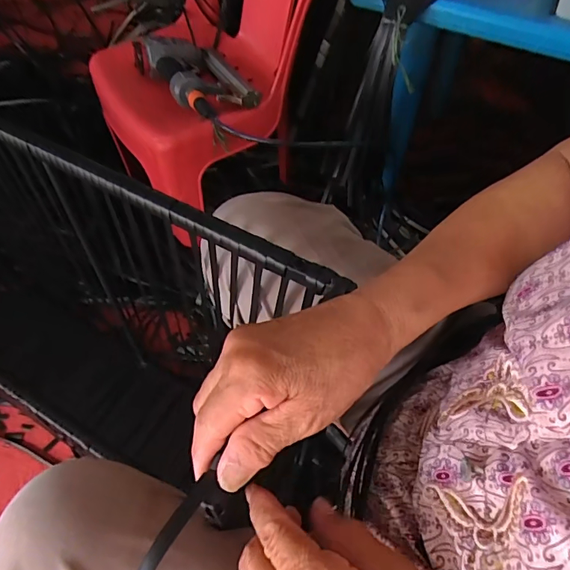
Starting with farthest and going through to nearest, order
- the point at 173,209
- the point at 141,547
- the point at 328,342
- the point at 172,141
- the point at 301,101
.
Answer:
the point at 301,101 > the point at 172,141 > the point at 173,209 > the point at 141,547 > the point at 328,342

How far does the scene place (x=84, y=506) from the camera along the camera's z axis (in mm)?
273

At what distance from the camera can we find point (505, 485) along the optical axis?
204 mm

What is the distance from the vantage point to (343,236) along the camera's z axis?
0.431m

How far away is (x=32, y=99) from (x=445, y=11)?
3.682ft

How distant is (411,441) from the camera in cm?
30.2

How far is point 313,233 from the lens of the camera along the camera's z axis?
1.353 feet

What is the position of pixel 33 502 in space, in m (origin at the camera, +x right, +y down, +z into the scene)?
(-0.161, 0.139, 0.278)

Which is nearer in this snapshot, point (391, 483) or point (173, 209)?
point (391, 483)

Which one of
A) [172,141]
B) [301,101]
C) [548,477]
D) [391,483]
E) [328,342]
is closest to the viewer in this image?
[548,477]

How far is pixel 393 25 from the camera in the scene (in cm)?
66.9

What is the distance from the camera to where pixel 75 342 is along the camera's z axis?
96.7cm

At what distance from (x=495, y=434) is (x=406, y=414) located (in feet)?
0.340

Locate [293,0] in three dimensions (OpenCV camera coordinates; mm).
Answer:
(16, -521, 793)

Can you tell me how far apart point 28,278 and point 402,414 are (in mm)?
883

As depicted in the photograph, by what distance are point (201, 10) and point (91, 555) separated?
985mm

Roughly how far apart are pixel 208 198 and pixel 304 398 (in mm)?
873

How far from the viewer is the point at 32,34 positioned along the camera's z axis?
1528 millimetres

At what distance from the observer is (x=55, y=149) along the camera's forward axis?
42.1cm

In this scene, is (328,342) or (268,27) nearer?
(328,342)

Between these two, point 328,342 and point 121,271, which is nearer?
point 328,342

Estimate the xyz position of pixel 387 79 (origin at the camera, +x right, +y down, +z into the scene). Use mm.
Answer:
(164, -330, 697)

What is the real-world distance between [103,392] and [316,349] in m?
0.645
